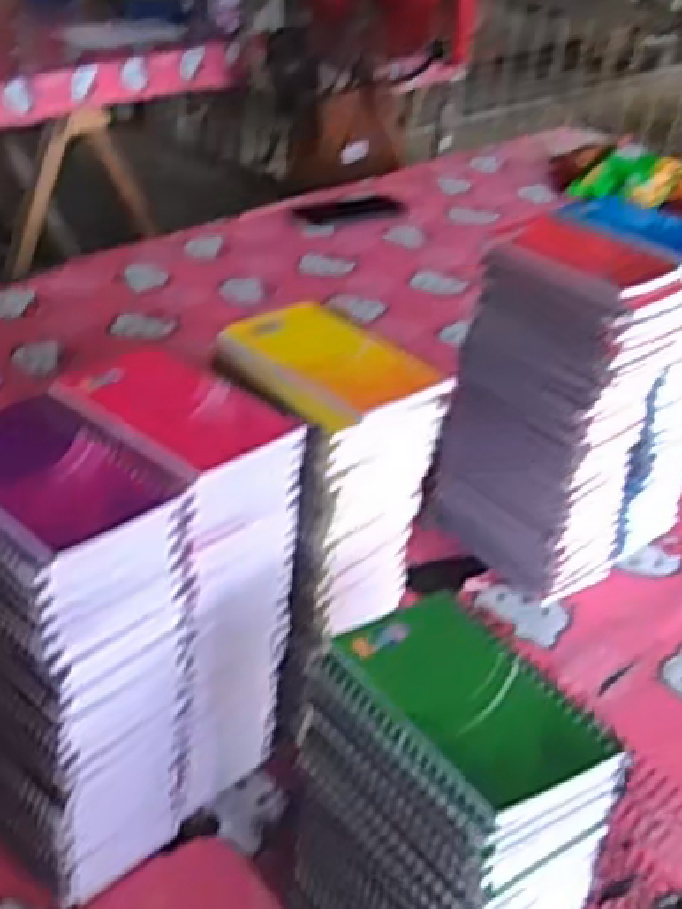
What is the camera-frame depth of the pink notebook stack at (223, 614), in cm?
70.8
